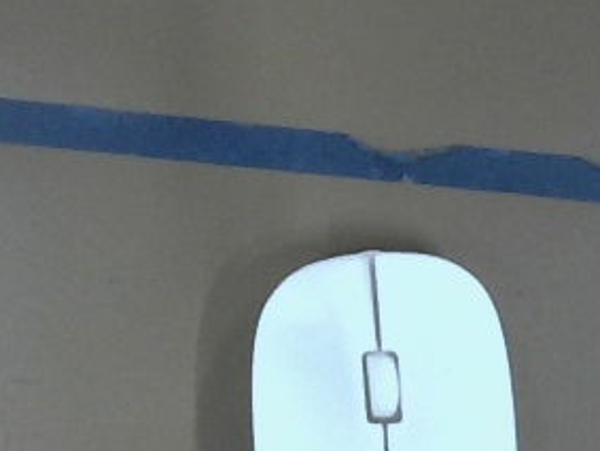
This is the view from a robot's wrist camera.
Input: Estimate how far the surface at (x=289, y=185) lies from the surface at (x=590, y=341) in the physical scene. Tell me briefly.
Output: 7.9 centimetres
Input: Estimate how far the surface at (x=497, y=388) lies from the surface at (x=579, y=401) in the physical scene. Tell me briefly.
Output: 3.4 centimetres
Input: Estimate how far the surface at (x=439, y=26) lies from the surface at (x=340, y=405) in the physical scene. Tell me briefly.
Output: 8.5 centimetres
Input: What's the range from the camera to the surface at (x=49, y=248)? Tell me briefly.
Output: Somewhere near 22.7 centimetres.
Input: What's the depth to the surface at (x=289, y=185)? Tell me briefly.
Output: 22.4 centimetres or so.
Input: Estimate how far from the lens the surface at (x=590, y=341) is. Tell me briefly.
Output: The surface at (x=590, y=341) sits about 22.8 centimetres away.
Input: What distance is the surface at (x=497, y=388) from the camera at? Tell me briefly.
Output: Roughly 20.8 centimetres.
